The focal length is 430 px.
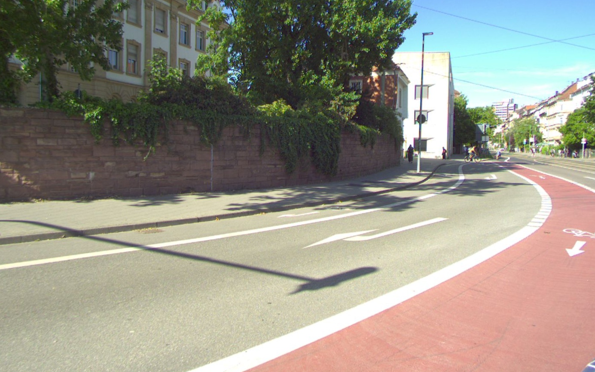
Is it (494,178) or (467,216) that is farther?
(494,178)

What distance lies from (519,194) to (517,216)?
5.94 m

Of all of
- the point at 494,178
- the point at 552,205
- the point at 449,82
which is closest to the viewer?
the point at 552,205

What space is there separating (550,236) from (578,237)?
429 mm

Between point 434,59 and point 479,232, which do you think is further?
point 434,59

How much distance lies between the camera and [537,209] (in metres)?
11.9

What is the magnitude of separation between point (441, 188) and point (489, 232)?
9.96 m

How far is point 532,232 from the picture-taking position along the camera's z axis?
27.8 feet

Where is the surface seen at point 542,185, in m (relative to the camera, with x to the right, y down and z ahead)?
(10.92, -0.07, 19.03)

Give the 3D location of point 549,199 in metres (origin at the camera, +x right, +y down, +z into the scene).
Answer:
(8.21, 0.36, 13.96)

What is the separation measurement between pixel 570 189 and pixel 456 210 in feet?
29.7

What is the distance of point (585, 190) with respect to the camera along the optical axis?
17298mm

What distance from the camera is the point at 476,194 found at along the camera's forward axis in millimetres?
15605

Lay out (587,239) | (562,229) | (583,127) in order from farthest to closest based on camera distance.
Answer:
1. (583,127)
2. (562,229)
3. (587,239)

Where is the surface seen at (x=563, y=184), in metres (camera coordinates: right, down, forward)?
(12.19, -0.12, 19.67)

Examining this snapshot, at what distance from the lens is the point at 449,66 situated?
56065 millimetres

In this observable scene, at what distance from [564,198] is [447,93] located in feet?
150

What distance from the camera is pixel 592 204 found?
12731mm

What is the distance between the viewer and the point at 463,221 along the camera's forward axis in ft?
31.8

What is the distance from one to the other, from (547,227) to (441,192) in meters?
7.13

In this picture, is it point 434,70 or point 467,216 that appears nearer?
point 467,216

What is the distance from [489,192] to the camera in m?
16.4

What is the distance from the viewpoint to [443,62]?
185ft
